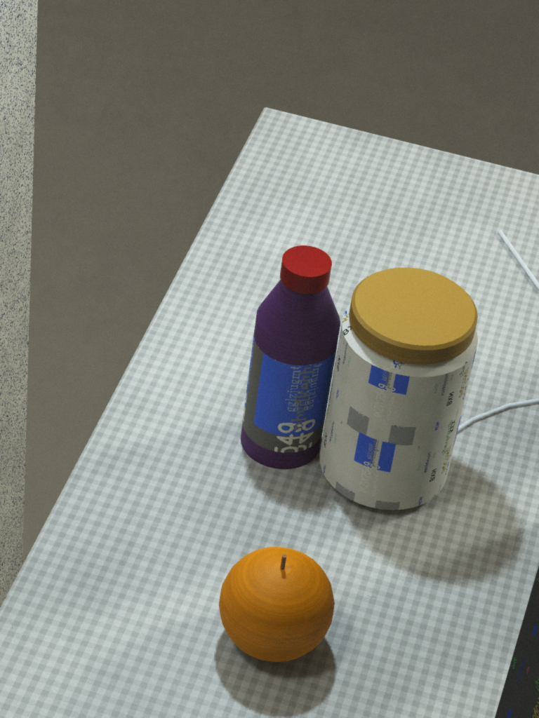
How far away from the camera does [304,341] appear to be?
3.801ft

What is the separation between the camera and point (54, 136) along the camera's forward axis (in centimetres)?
295.1

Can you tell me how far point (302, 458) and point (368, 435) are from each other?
0.074 m

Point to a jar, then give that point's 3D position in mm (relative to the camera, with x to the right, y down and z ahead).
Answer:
(398,388), at (76, 17, 1135)

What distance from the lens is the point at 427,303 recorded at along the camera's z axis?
3.767 ft

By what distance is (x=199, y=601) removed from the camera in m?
1.138

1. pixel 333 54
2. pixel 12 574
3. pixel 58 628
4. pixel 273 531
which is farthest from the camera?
pixel 333 54

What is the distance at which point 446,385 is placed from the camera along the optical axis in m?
1.141

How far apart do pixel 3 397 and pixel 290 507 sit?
0.605m

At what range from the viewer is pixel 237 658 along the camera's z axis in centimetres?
110.8

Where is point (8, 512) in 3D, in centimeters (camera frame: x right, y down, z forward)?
(-25.5, 14.9, 187.4)

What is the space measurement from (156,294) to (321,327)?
154.7 cm

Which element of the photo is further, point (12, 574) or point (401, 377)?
point (12, 574)

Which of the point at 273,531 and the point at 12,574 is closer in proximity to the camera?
the point at 273,531

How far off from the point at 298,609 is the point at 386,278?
0.216 meters

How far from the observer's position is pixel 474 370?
132.0 cm

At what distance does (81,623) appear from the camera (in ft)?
3.660

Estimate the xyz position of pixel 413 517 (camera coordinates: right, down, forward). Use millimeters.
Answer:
(91, 100, 1208)
